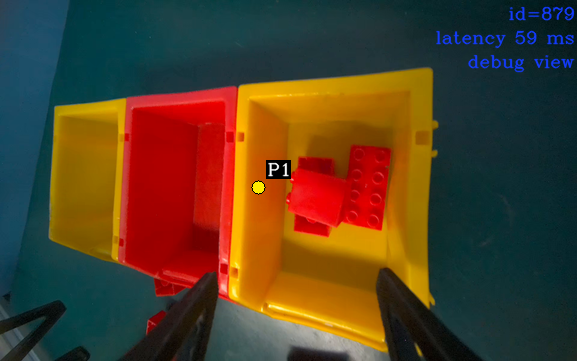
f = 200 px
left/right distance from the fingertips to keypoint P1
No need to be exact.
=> Measured sideways from the fingers, the position of keypoint P1 is 21 millimetres to the left.
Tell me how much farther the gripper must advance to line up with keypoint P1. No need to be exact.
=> For the fingertips to be even with keypoint P1, the arm must advance 68 millimetres.
